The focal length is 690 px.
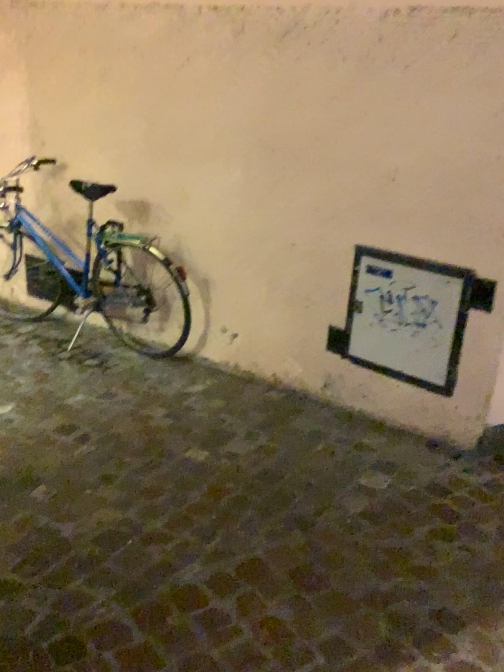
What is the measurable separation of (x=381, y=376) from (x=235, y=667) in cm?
161

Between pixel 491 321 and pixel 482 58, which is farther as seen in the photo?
pixel 491 321

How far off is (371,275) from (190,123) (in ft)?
4.10

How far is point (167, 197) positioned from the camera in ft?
12.0

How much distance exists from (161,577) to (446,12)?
2168mm

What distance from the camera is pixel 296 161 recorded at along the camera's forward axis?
3.07 meters

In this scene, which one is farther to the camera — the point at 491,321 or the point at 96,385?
the point at 96,385

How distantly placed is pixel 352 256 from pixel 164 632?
1766 millimetres

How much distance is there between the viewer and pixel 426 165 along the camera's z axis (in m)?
2.68

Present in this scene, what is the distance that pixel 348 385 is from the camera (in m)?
3.16

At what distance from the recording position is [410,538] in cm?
223

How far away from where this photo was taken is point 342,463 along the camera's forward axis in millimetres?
2676

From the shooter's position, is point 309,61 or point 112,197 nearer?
point 309,61

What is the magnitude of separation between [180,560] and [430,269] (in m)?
1.50

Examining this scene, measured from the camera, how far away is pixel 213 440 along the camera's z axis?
2.83 metres

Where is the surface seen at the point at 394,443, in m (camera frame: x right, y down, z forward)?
(0.59, 0.45, 2.86)

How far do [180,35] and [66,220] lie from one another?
4.21ft

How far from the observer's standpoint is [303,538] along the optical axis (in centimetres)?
219

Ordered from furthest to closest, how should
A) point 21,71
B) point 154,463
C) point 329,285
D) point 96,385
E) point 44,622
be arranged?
point 21,71, point 96,385, point 329,285, point 154,463, point 44,622

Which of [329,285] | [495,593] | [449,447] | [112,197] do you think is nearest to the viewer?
[495,593]

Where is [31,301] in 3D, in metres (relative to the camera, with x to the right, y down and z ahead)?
(-1.47, -0.23, 4.62)

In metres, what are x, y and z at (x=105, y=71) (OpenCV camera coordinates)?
(-0.80, -1.45, 3.73)

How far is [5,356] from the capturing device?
12.1ft
